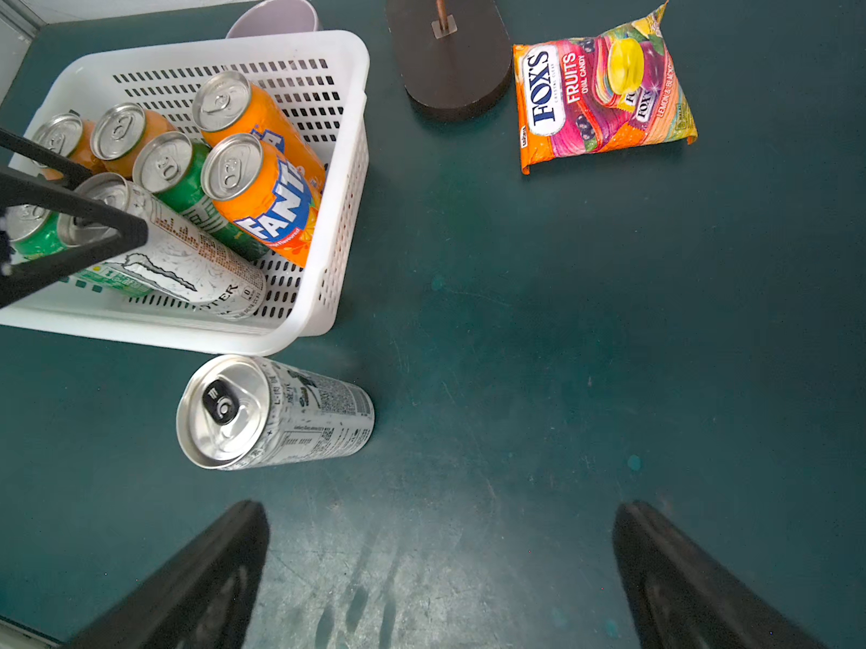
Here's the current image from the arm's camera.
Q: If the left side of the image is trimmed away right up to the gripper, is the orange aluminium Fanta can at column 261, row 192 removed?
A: yes
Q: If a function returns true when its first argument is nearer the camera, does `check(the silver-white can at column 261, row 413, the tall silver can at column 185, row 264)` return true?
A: yes
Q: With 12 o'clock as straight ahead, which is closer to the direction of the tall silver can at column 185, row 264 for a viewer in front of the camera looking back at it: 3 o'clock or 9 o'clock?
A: 3 o'clock
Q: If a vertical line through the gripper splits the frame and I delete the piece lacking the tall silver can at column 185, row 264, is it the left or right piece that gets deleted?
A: right
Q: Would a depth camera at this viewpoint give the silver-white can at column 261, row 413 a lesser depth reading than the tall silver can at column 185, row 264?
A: yes
